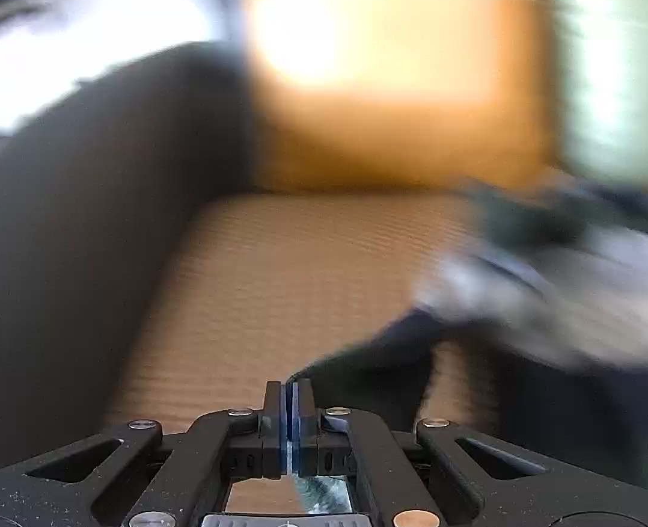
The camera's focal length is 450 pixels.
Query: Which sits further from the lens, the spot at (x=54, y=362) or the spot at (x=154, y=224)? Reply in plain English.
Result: The farther one is the spot at (x=154, y=224).
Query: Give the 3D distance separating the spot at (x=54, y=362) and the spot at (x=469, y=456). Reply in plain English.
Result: Looks like 0.365 meters.
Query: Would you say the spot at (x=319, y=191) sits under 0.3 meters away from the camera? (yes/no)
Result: no
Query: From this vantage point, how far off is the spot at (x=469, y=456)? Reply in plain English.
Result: About 0.086 meters.
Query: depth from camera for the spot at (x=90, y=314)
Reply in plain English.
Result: 0.381 meters or so.
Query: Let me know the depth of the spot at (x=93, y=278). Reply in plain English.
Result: Around 0.391 meters.
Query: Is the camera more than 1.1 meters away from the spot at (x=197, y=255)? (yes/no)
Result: no
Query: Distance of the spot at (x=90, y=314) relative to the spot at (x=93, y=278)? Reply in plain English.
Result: Estimated: 0.036 meters.
